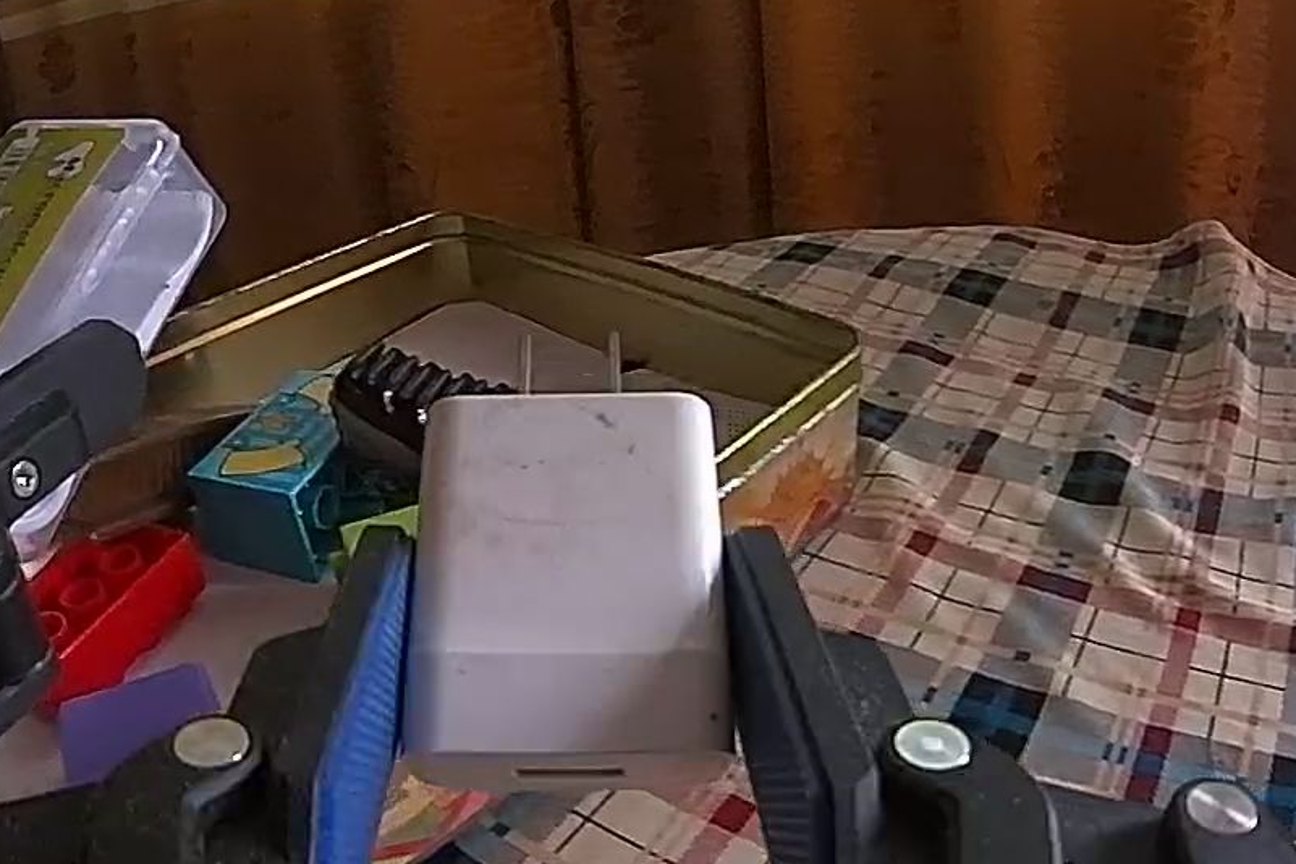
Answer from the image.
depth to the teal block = 25.6 centimetres.
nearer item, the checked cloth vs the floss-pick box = The floss-pick box.
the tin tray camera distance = 33.1 centimetres.
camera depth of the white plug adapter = 10.7 centimetres.
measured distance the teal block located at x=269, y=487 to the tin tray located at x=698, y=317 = 15.2 centimetres.
